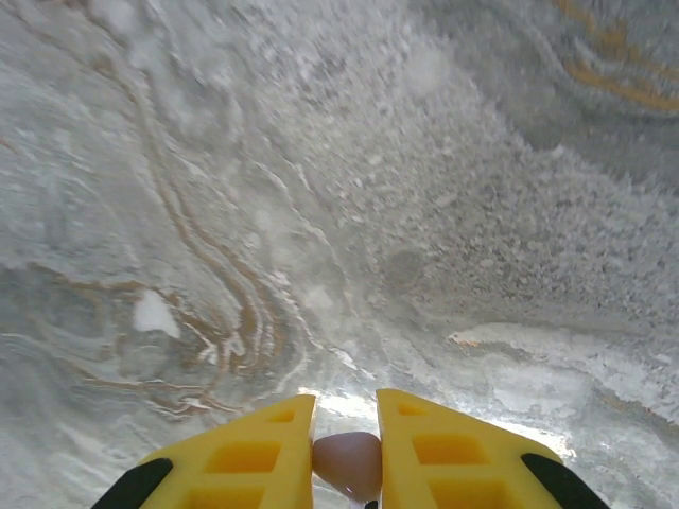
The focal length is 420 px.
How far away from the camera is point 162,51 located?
136 millimetres

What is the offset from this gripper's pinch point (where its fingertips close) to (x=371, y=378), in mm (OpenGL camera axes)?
(9, -4, -38)

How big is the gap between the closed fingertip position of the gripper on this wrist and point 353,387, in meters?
0.04

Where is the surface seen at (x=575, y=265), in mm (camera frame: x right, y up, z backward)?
(60, -3, -106)

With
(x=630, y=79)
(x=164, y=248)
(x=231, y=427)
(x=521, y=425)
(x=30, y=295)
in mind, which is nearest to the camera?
(x=231, y=427)

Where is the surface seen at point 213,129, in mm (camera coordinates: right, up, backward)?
(-41, 41, -134)

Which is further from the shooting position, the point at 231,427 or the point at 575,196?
the point at 575,196

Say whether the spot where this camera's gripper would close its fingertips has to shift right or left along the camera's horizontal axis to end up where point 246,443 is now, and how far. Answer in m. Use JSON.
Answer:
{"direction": "left", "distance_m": 0.017}

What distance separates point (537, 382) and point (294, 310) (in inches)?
2.96

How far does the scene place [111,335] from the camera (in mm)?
166

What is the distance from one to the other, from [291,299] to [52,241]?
109 mm

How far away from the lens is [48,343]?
180mm

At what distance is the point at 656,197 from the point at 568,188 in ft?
0.06

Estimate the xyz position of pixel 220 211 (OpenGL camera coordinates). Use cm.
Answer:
(-4.1, 1.5, -13.9)

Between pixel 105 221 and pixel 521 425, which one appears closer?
pixel 521 425

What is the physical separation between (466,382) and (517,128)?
72 millimetres

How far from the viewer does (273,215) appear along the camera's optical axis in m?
0.13

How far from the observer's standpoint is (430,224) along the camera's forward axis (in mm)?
117

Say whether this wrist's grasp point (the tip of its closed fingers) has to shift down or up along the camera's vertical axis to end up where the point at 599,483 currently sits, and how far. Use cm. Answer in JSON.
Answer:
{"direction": "down", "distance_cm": 2.8}

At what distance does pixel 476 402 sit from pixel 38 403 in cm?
19.4

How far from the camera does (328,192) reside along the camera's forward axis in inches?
4.93

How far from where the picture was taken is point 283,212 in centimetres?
13.1

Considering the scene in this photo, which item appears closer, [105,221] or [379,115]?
[379,115]

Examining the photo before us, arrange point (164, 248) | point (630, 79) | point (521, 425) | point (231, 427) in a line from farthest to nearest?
point (164, 248), point (521, 425), point (630, 79), point (231, 427)

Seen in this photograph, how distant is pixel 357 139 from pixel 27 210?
0.476ft

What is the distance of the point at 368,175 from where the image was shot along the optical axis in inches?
4.73

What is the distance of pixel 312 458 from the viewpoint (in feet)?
0.29
